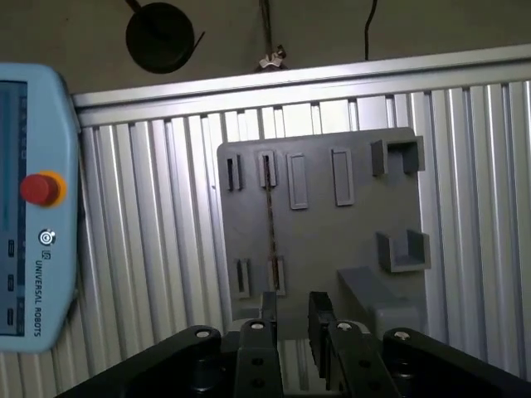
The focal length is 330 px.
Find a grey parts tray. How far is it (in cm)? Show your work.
Pixel: (342, 203)
Opposite edges: (225, 241), (420, 228)
Apparent size = √((420 − 225)² + (241 − 228)²) = 195 px
Actual size ≈ 20.6 cm
Distance from the camera = focal length × actual size ÷ apparent size = 330 × 20.6 ÷ 195 = 34.9 cm
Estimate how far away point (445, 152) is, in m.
0.343
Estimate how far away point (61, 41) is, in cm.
116.2
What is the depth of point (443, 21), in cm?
109.5
